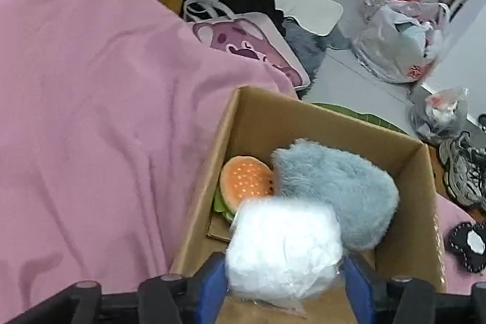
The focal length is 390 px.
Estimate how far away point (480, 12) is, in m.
1.053
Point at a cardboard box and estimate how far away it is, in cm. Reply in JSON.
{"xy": [260, 122], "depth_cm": 29.9}
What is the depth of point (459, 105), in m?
1.167
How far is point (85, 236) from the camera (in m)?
0.256
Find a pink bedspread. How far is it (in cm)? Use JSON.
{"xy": [47, 110], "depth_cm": 29.6}
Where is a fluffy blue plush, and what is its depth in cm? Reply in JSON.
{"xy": [362, 193], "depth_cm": 26.3}
